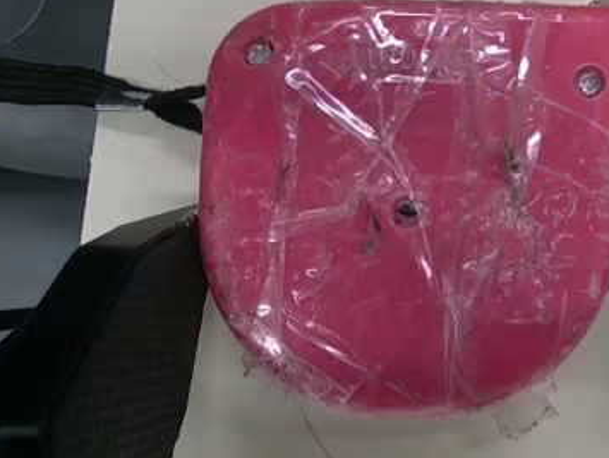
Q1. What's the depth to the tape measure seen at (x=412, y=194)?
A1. 3.4 inches

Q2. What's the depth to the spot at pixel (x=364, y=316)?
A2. 3.3 inches

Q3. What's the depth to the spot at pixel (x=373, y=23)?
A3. 3.4 inches

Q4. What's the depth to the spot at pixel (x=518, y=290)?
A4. 3.2 inches

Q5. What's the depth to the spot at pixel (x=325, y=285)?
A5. 3.4 inches

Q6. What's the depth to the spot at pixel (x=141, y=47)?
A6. 4.1 inches

